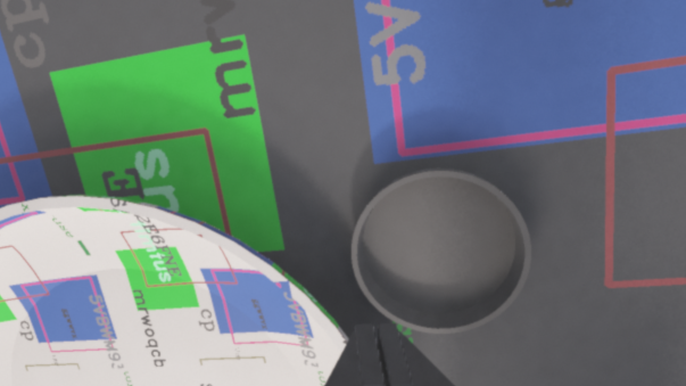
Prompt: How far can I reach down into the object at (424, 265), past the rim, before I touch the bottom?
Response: 1.0 centimeters.

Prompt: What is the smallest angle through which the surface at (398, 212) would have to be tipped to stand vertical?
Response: 90 deg.

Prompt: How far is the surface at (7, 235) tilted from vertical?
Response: 50 deg.

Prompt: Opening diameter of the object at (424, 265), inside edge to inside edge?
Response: 5.8 centimeters.

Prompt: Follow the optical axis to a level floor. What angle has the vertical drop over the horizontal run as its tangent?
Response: 73 deg.

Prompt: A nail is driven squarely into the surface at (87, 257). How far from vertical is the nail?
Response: 17 deg.

